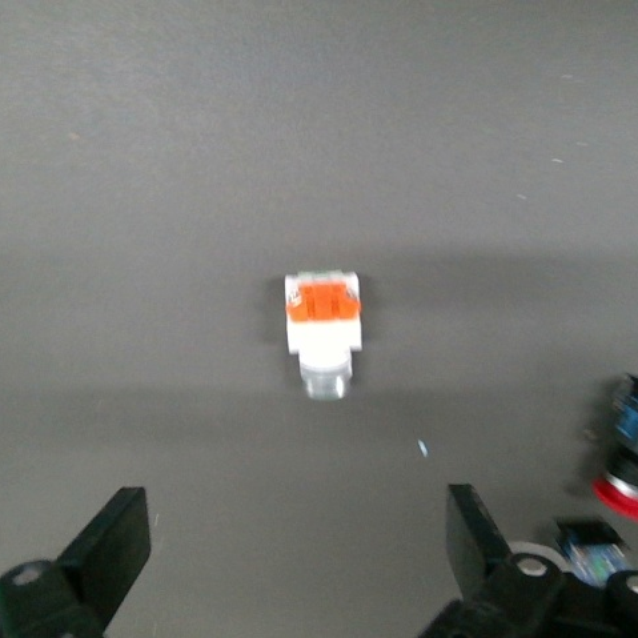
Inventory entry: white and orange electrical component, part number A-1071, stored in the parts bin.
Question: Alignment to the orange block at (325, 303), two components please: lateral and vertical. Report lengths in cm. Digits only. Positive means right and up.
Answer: (0.7, 6.5)

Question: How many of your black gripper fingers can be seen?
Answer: Two of my black gripper fingers can be seen.

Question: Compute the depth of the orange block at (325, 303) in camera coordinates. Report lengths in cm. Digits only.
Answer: 25.1

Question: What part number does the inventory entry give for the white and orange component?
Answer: The inventory entry gives the part number A-1071.

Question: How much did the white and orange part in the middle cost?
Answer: I can't tell its cost from the photo.

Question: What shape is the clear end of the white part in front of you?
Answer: The clear end is round, like a short cylinder.

